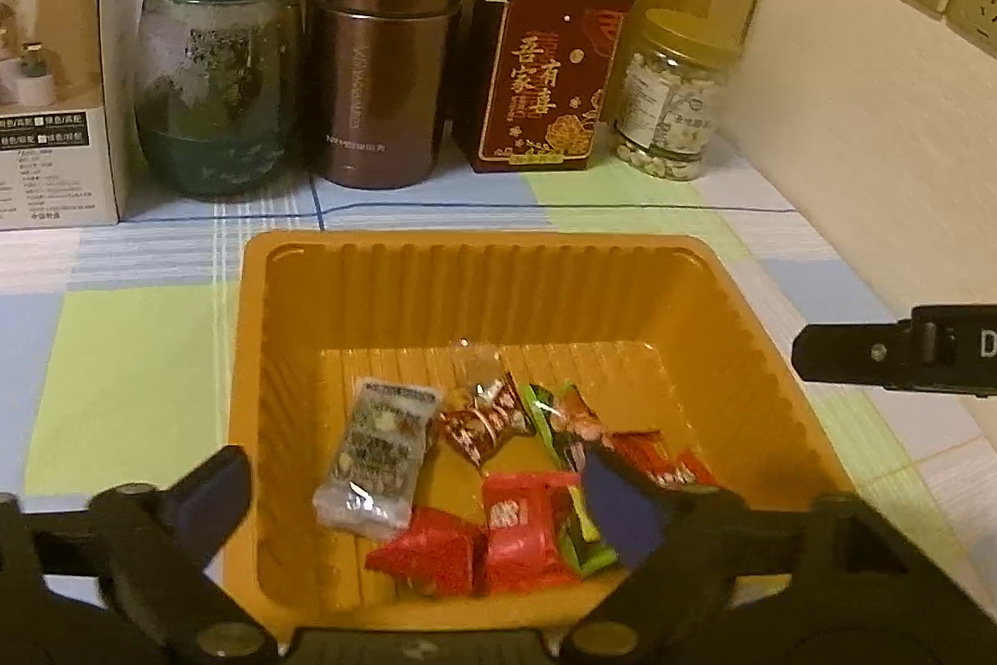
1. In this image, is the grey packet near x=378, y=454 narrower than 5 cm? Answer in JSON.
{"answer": true}
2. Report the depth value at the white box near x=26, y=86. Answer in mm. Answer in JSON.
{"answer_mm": 325}
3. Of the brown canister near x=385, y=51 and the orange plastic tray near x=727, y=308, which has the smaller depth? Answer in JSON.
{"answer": "orange plastic tray"}
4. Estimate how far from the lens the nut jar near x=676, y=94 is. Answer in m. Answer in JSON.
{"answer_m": 0.502}
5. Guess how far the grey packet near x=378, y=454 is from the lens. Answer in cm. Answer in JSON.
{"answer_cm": 28.2}
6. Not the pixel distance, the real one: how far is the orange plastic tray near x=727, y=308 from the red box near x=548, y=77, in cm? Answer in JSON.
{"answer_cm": 23.4}
